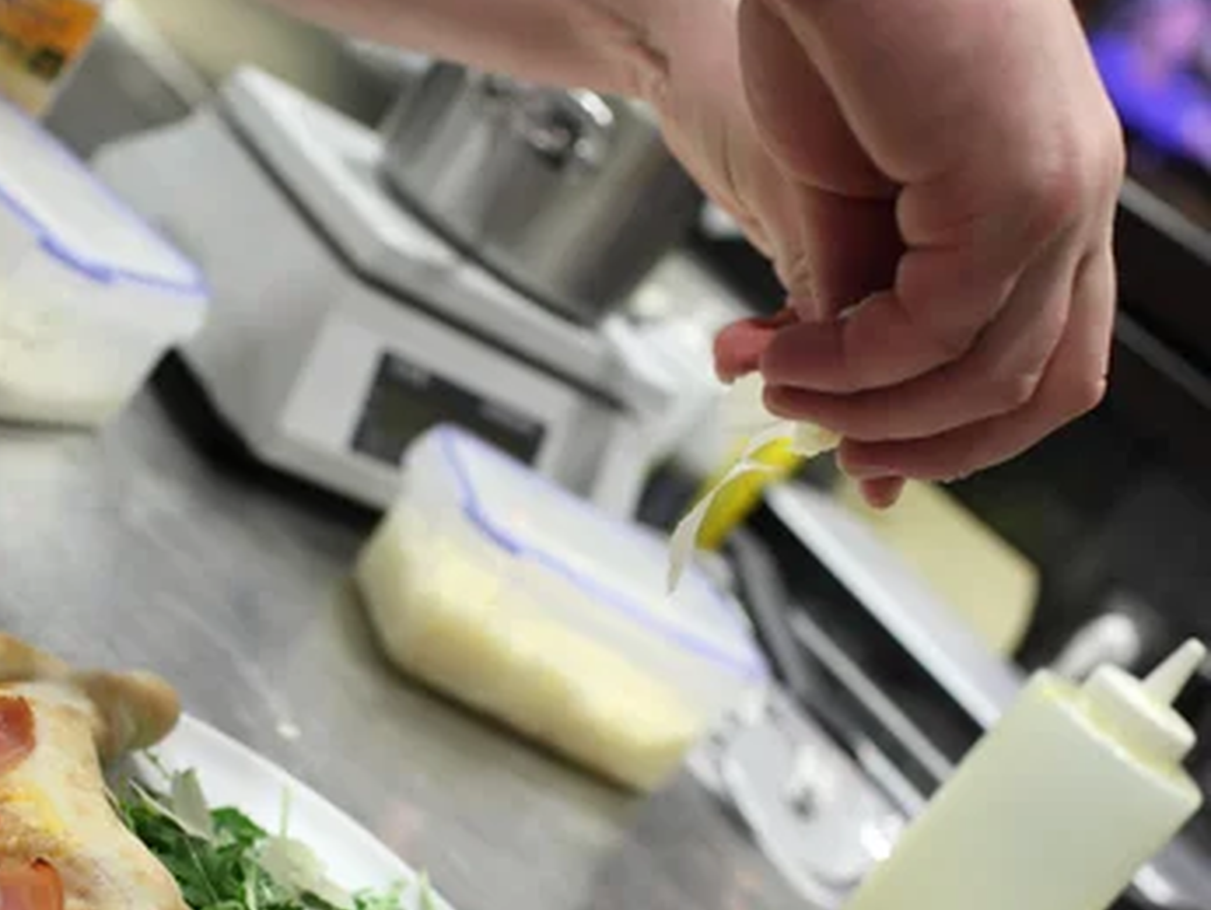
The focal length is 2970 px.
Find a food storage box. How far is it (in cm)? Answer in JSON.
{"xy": [551, 614], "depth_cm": 129.6}
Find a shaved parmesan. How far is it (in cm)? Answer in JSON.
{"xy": [747, 460], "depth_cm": 102.2}
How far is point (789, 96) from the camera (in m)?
0.93
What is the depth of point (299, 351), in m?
1.36
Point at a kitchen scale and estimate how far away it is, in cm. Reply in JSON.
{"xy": [383, 313], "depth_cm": 137.2}
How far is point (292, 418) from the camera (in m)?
1.36
